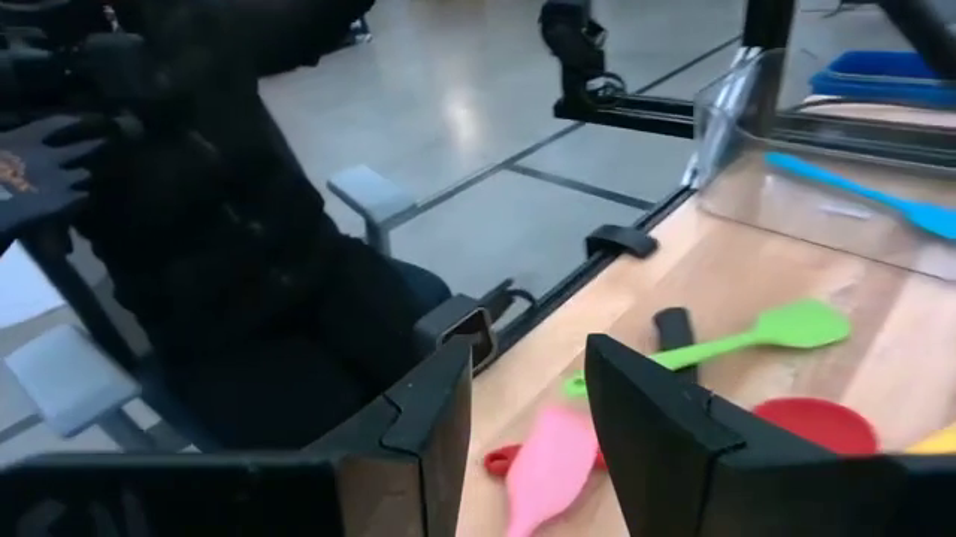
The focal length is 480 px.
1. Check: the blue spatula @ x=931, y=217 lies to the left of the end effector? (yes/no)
No.
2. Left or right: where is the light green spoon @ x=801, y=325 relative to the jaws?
Hmm, right.
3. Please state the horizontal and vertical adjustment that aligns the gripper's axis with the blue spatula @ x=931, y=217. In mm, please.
You'd move 312 millimeters right and 28 millimeters down.
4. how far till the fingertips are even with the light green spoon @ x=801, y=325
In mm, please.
193 millimeters in the pointing direction.
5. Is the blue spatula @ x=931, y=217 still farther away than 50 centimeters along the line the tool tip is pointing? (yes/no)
No.
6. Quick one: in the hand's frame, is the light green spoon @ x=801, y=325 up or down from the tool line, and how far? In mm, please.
Go 93 millimeters down.
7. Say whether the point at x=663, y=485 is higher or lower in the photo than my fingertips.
The point at x=663, y=485 is lower in the photo.
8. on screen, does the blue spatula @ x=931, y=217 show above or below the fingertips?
In the image, the blue spatula @ x=931, y=217 is above the fingertips.
